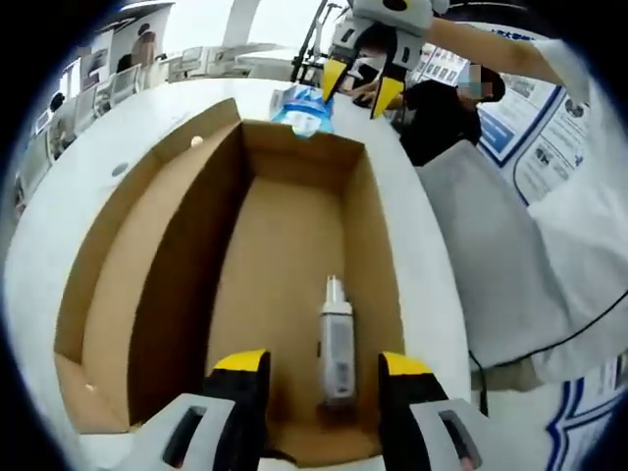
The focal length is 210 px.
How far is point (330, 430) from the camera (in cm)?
13.5
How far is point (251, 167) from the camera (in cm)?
24.4
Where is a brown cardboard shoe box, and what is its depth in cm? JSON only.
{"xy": [294, 245], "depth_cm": 22.8}
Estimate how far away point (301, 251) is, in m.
0.226
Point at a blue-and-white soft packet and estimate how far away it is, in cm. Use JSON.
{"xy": [305, 109], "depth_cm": 37.1}
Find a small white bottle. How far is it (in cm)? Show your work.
Pixel: (338, 343)
Opposite edges: (321, 340), (355, 339)
Apparent size = √((355 - 321)² + (340 - 339)²) = 34 px
Real size ≈ 2.7 cm
Depth = focal length × real size / apparent size = 210 × 2.7 / 34 = 16.7 cm
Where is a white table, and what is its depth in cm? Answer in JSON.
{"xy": [412, 196], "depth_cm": 36.1}
